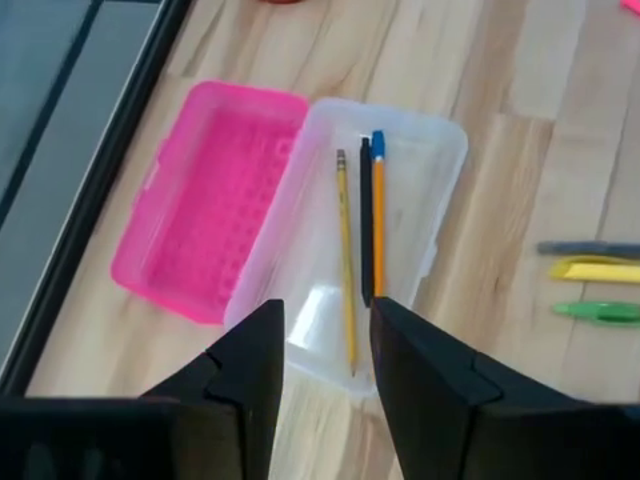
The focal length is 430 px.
how far is it the yellow pencil at (x=346, y=254) to pixel (x=444, y=298)
1: 6.6in
2: 3.3in
2
In this photo, does the yellow pencil at (x=346, y=254) lie less than 10in from the point the shot was taken from?
1: Yes
2: No
2
Find the real distance, not the image one, between pixel (x=572, y=415) and pixel (x=272, y=319).
1: 3.4in
2: 4.9in
3: 1.6in
4: 2.3in
4
From the camera, how far is pixel (x=444, y=298)?
1: 7.3in
2: 4.1in
3: 13.2in
4: 2.3in
3
Looking at this photo, is pixel (x=234, y=426) or pixel (x=87, y=83) farther from where the picture was taken?
1: pixel (x=87, y=83)
2: pixel (x=234, y=426)
1
How far apart, point to point, are pixel (x=246, y=62) and pixel (x=282, y=435)?
1: 4.5in
2: 8.1in
3: 14.4in
4: 25.8in
3
